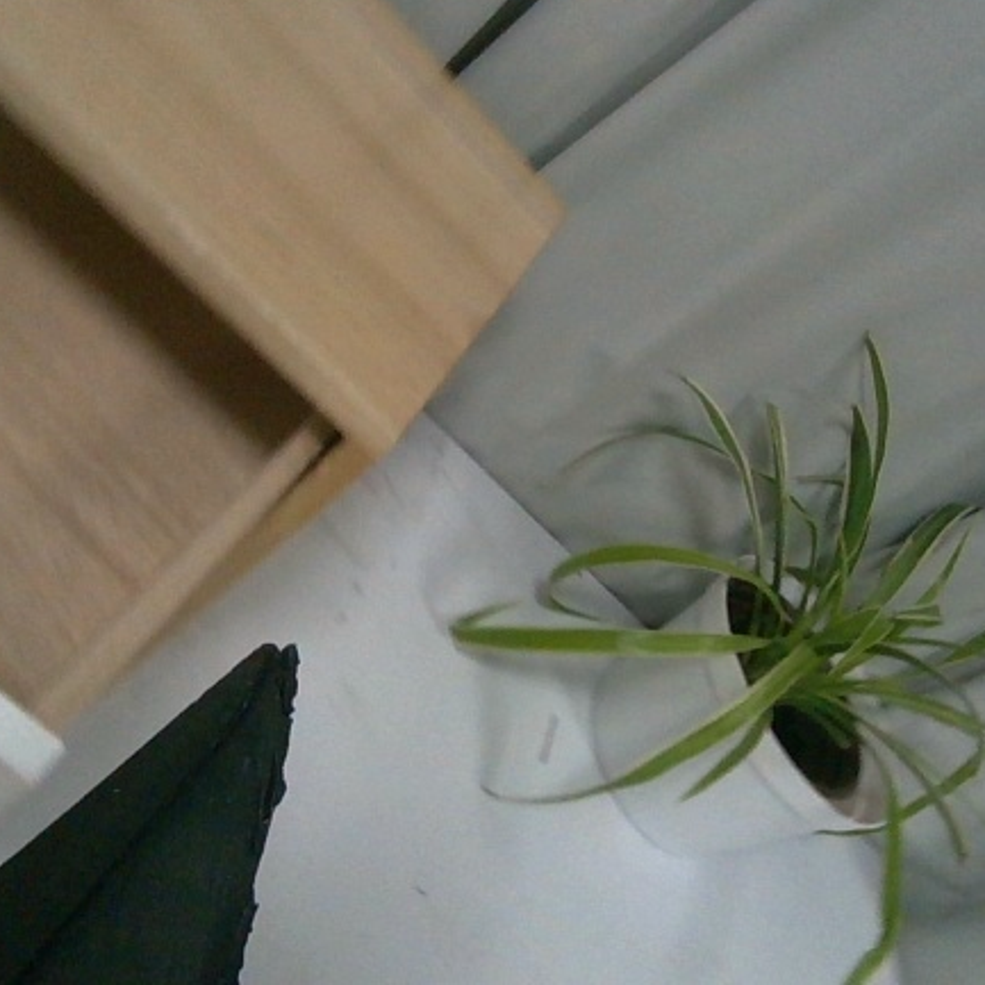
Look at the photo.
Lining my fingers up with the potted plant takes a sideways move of 14.4 cm right.
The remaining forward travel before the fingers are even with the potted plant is 31.0 cm.
